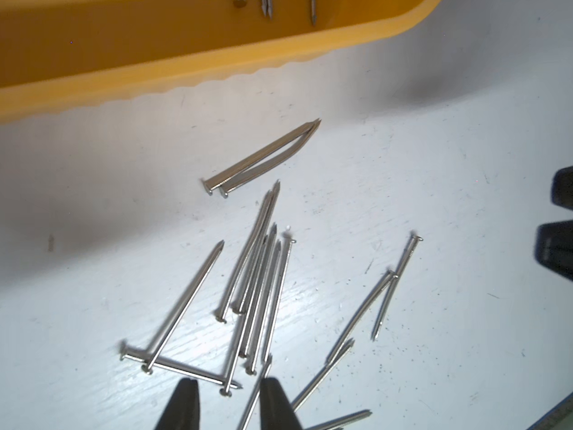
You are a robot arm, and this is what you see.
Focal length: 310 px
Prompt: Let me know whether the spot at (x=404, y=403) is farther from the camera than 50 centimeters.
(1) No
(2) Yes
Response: 1

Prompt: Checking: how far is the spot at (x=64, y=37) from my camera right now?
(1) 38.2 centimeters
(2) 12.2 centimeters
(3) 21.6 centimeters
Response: 2

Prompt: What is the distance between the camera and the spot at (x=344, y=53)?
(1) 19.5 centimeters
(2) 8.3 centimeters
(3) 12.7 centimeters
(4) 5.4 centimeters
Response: 1

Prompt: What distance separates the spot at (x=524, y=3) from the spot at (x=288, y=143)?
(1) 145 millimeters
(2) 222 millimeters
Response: 2

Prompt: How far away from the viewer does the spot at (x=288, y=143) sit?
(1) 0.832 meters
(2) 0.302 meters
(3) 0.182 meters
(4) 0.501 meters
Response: 3

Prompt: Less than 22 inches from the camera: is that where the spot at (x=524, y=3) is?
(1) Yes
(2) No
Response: 1

